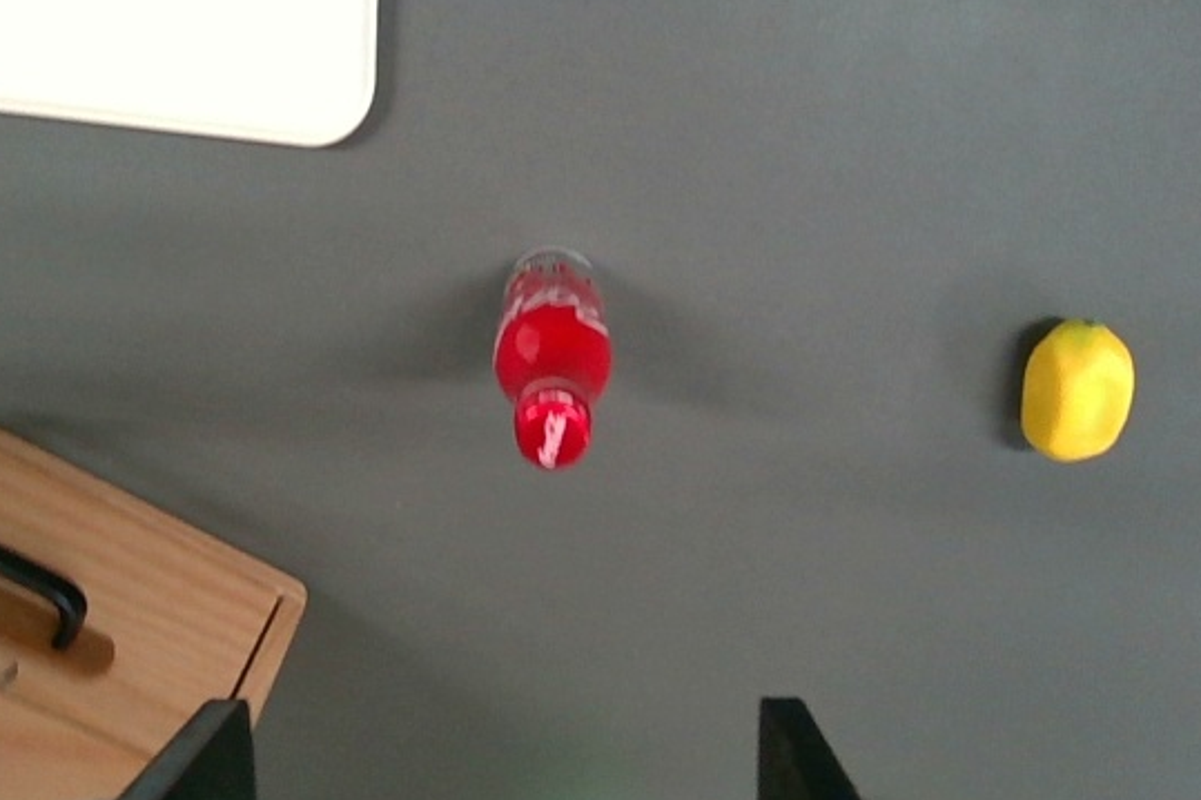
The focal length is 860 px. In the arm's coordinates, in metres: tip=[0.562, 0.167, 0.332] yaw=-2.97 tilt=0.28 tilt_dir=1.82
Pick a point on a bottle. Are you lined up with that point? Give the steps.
Bottle: at (555, 353)
Where the gripper would land: (515, 339)
Error right in the picture: about 0.017 m
Error up in the picture: about -0.002 m
Picture right, in the arm's axes = (cos(yaw), sin(yaw)) = (cos(-2.97), sin(-2.97)) = (-0.985, -0.171)
Picture up, in the arm's axes = (-sin(yaw), cos(yaw)) = (0.171, -0.985)
Move = error right * picture right + error up * picture up = 0.017 * (-0.985, -0.171) + (-0.002) * (0.171, -0.985) = (-0.017, -0.001) m
New position = tip + move = (0.562, 0.167) + (-0.017, -0.001) = (0.545, 0.166) m
Length of the move = sqrt((-0.017)^2 + (-0.001)^2) = 0.017 m
Lined up (within 0.02 m)? 0.017 < 0.02, so yes
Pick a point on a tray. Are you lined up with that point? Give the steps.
Tray: at (161, 18)
Where the gripper would land: (515, 339)
Error right in the picture: about -0.168 m
Error up in the picture: about 0.128 m
Picture right, in the arm's axes = (cos(yaw), sin(yaw)) = (cos(-2.97), sin(-2.97)) = (-0.985, -0.171)
Picture up, in the arm's axes = (-sin(yaw), cos(yaw)) = (0.171, -0.985)
Move = error right * picture right + error up * picture up = -0.168 * (-0.985, -0.171) + 0.128 * (0.171, -0.985) = (0.187, -0.097) m
New position = tip + move = (0.562, 0.167) + (0.187, -0.097) = (0.749, 0.070) m
Length of the move = sqrt(0.187^2 + (-0.097)^2) = 0.211 m
Lined up (within 0.02 m)? 0.211 >= 0.02, so no
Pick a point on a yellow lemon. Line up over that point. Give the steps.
Yellow lemon: at (1077, 388)
Where the gripper would land: (515, 339)
Error right in the picture: about 0.296 m
Error up in the picture: about -0.059 m
Picture right, in the arm's axes = (cos(yaw), sin(yaw)) = (cos(-2.97), sin(-2.97)) = (-0.985, -0.171)
Picture up, in the arm's axes = (-sin(yaw), cos(yaw)) = (0.171, -0.985)
Move = error right * picture right + error up * picture up = 0.296 * (-0.985, -0.171) + (-0.059) * (0.171, -0.985) = (-0.302, 0.007) m
New position = tip + move = (0.562, 0.167) + (-0.302, 0.007) = (0.260, 0.174) m
Length of the move = sqrt((-0.302)^2 + 0.007^2) = 0.302 m
Already lined up (within 0.02 m)? 0.302 >= 0.02, so no
